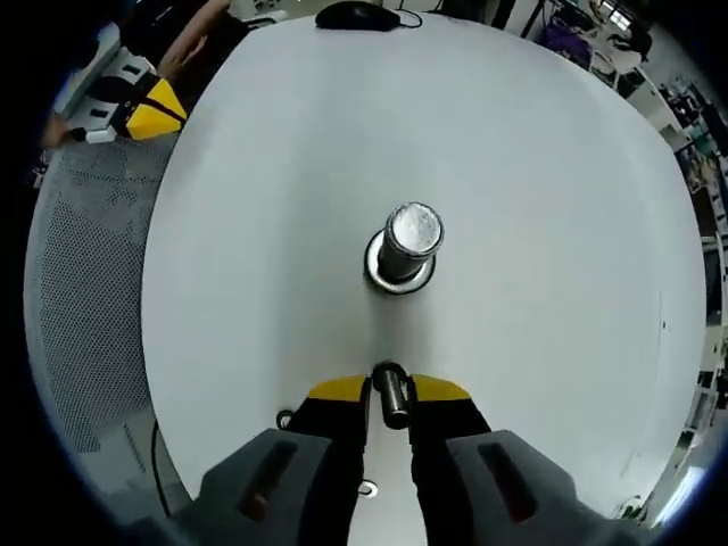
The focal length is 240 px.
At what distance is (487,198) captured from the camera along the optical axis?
0.146 m

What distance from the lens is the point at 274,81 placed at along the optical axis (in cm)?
16.6

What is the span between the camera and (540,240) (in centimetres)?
14.2

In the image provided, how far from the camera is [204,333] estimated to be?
13.0 cm

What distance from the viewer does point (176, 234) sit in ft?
0.460

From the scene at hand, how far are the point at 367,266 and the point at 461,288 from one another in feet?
0.186

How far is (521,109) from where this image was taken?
0.534 ft

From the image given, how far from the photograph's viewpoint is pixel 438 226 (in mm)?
71

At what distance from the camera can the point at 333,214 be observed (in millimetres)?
142

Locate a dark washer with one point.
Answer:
(389, 394)

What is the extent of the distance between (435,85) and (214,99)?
23.2cm

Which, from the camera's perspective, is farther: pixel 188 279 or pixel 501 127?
pixel 501 127

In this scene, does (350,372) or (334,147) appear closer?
(350,372)

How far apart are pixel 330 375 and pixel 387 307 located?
0.052m

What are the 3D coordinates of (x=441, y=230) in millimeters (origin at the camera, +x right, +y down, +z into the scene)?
(20, -13, 72)

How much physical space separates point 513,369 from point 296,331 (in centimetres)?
13.8

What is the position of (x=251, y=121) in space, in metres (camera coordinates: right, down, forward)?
(-0.108, -0.130, 0.156)

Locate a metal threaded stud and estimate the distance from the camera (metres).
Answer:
(404, 245), 0.072 metres

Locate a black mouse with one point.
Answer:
[355,15]
